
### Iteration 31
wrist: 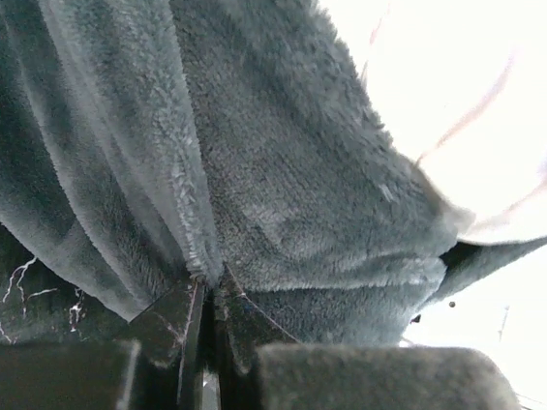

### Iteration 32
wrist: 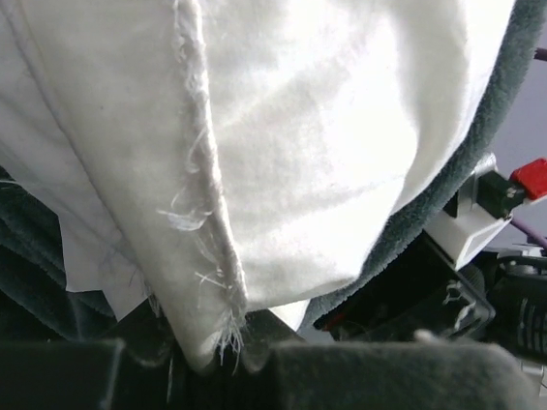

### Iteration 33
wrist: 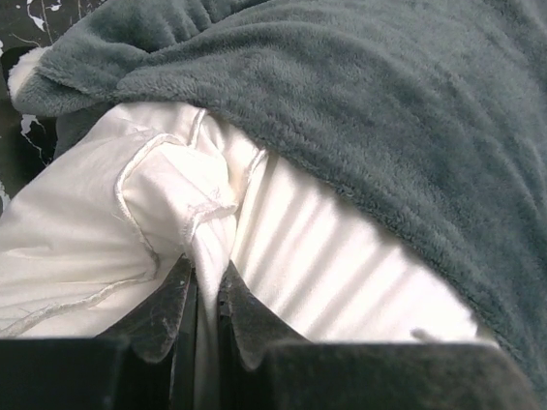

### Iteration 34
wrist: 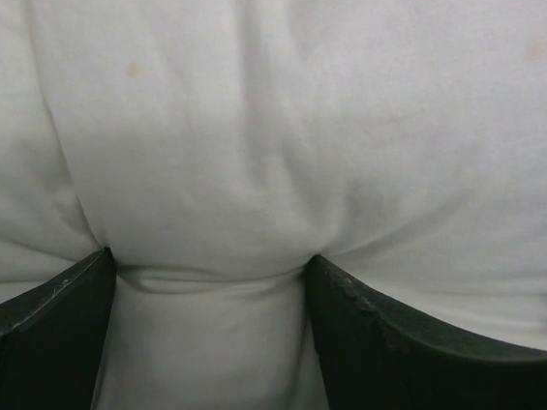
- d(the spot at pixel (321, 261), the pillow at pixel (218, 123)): 54 mm
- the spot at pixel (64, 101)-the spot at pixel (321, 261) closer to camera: the spot at pixel (64, 101)
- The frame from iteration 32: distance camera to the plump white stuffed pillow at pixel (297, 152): 93 mm
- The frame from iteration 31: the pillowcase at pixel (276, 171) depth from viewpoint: 125 mm
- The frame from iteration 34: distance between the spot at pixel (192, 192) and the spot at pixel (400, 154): 59 mm
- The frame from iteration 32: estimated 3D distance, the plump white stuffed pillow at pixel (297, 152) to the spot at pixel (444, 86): 52 mm
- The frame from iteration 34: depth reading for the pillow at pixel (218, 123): 114 mm
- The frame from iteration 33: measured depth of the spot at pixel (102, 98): 162 mm
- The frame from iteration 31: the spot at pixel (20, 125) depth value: 150 mm
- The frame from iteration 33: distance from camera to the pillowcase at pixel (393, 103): 175 mm
